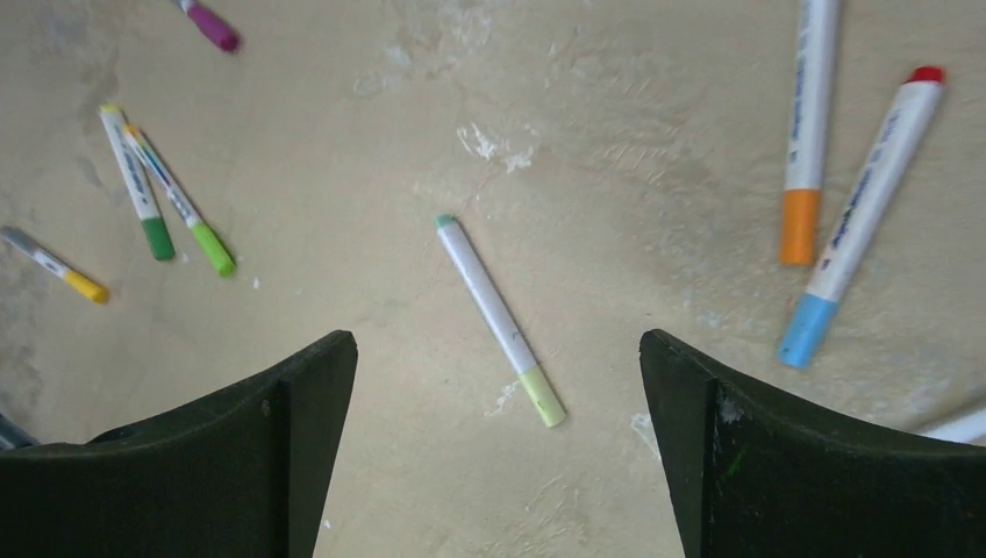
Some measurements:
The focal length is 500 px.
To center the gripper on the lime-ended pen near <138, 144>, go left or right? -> Left
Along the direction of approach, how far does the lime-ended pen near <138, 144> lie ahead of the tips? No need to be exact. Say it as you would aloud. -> Two hundred twenty-one millimetres
